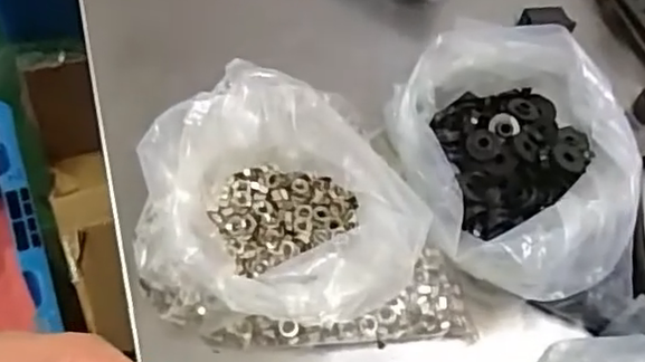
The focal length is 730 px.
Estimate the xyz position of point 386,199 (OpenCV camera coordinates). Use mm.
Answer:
(30, 9, 341)

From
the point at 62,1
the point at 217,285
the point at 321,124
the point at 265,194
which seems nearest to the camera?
the point at 217,285

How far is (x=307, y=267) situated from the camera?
326 millimetres

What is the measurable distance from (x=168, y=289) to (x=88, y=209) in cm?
64.2

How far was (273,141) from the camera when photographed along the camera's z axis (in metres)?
0.360

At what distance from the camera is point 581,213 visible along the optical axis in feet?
1.197

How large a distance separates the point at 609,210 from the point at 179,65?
0.896ft

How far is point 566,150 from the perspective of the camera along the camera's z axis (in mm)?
416

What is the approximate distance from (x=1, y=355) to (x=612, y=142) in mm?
299

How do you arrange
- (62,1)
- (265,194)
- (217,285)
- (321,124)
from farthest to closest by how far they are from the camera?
(62,1) > (265,194) > (321,124) > (217,285)

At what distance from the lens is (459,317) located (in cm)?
37.6

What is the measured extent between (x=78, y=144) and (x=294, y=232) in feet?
2.541

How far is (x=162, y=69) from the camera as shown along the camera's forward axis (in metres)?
0.466

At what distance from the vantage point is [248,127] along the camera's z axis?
1.166 feet

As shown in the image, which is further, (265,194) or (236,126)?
(265,194)

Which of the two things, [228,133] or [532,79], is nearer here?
[228,133]

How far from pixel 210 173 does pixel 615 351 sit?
210mm

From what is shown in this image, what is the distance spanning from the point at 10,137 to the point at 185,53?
0.635 m

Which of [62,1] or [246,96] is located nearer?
[246,96]

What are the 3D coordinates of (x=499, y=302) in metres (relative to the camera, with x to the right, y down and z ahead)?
(0.093, 0.064, 0.381)

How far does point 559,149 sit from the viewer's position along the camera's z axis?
0.416 m

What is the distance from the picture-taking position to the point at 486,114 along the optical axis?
42.9 centimetres

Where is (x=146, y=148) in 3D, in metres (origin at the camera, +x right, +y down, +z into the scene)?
(-0.084, -0.016, 0.346)
